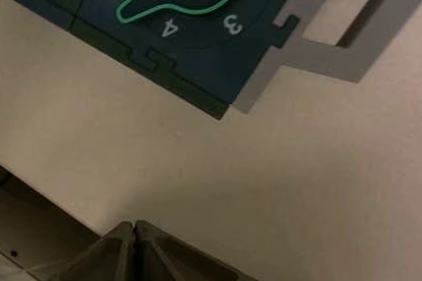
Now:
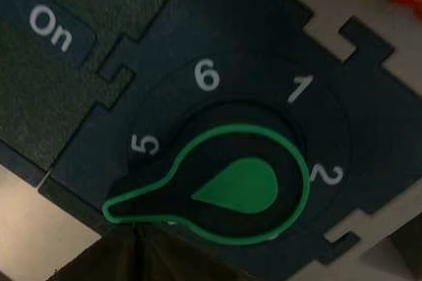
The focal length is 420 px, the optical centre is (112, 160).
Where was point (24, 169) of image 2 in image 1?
[59, 17]
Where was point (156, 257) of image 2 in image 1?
on the gripper
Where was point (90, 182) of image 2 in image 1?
[105, 15]
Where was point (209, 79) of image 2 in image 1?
out of view
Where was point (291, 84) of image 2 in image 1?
out of view
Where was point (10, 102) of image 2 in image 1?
out of view
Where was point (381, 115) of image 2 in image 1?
out of view
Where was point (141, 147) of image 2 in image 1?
out of view
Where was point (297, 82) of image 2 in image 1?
out of view
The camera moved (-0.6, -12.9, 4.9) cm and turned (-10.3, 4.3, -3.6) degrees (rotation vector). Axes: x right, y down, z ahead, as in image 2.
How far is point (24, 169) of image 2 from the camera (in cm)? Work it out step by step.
Match in image 1: (59, 17)
Lens distortion: small
With the camera's turn undone = (59, 17) rotated by (10.3, -4.3, 3.6) degrees = (33, -81)
Parallax in y = -81 - 169 = -250 px
Pixels from centre = -81 - 160 = -241 px
Depth = (focal length * move down - pixels from centre * move ahead) / parallax = (420 * (-12.9) - (-241) * 4.9) / (-250) = (-5418 - (-1180.9)) / (-250) = -4237.1 / (-250) = 16.9 cm
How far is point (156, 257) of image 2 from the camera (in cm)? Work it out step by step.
Match in image 1: it moves with the camera, so can't triangulate
Depth ~ 10.6 cm
